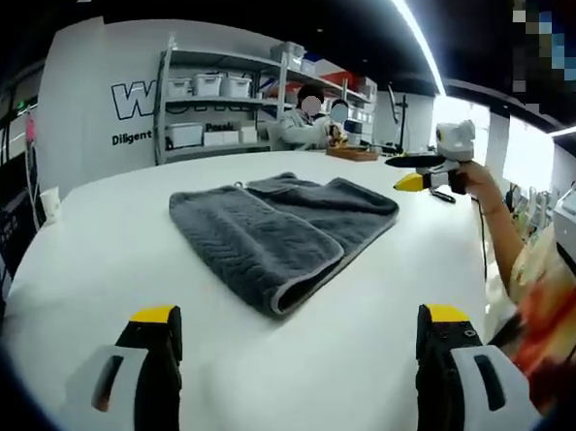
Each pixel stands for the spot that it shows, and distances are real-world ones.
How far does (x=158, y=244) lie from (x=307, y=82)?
12.106 feet

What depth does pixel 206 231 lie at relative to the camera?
28.4 centimetres

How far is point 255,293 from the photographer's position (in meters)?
0.184

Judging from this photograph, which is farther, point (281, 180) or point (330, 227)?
point (281, 180)

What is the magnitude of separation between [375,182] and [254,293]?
0.680m

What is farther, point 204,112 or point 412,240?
point 204,112

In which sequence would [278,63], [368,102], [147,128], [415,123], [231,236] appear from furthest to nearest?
1. [415,123]
2. [368,102]
3. [278,63]
4. [147,128]
5. [231,236]

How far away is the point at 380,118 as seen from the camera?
17.315ft

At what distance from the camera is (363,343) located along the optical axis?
149 mm

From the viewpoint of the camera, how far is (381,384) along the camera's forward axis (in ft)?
0.350

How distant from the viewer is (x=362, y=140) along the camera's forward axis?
4548 mm

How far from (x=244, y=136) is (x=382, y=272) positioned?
2.680m

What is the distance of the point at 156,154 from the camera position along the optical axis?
83.06 inches

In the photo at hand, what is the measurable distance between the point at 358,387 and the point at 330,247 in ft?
0.608

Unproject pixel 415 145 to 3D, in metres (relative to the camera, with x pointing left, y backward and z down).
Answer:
(-3.688, -4.894, -2.058)

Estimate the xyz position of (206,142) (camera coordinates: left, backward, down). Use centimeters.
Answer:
(96.7, -217.0, -85.1)

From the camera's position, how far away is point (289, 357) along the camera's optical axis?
13.8cm

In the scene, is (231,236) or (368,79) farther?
(368,79)

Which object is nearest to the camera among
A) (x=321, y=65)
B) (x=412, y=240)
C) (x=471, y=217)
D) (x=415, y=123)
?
(x=412, y=240)

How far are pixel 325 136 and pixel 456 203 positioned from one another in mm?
1115

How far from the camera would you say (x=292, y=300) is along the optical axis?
0.188 metres

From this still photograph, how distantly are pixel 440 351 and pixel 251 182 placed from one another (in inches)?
20.42

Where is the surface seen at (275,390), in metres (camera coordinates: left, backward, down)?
(0.011, -0.109, 0.128)
